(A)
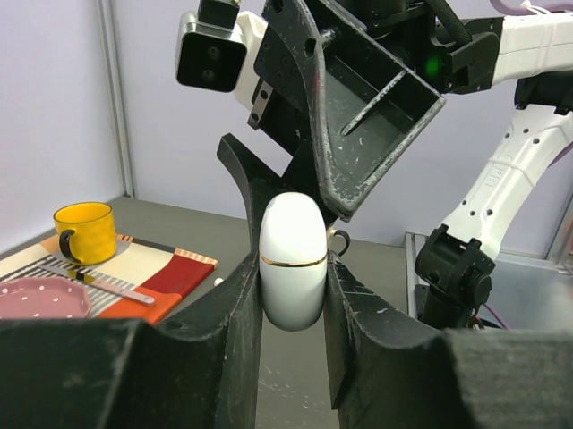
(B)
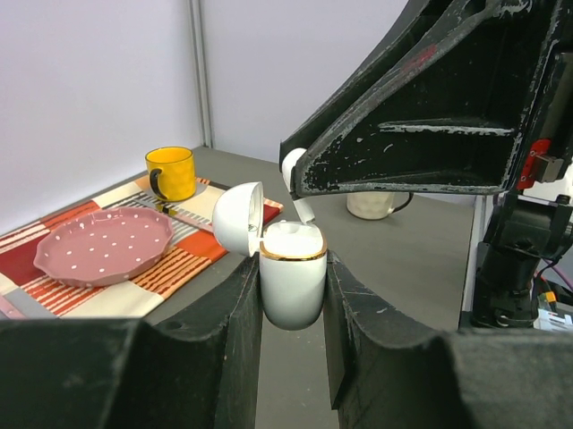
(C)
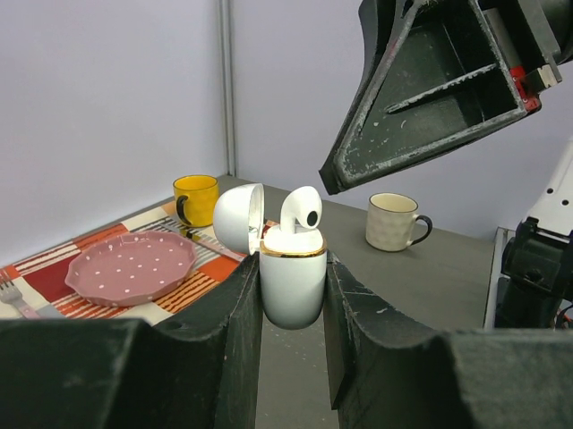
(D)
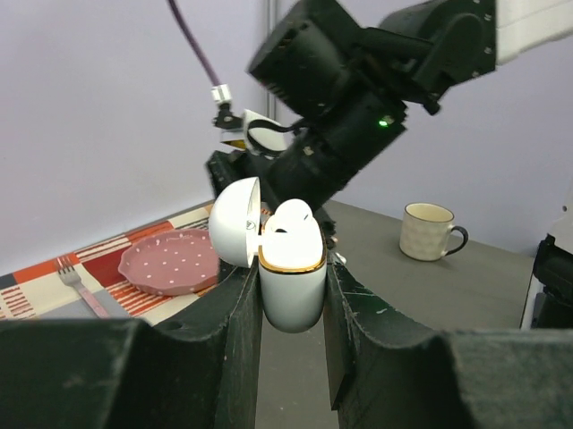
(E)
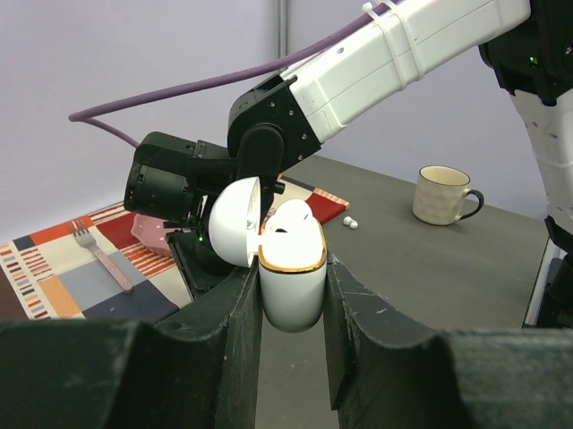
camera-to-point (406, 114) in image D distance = 25.6 centimeters.
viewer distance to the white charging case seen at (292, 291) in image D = 10.6 centimeters.
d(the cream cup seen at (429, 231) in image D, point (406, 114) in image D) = 42.1 centimeters.
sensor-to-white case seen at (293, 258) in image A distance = 10.6 centimeters.
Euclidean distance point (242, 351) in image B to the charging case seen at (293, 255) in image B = 3.3 centimeters.
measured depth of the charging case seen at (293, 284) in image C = 10.7 centimeters.
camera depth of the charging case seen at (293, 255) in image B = 10.7 centimeters.
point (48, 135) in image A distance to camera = 70.3 centimeters.
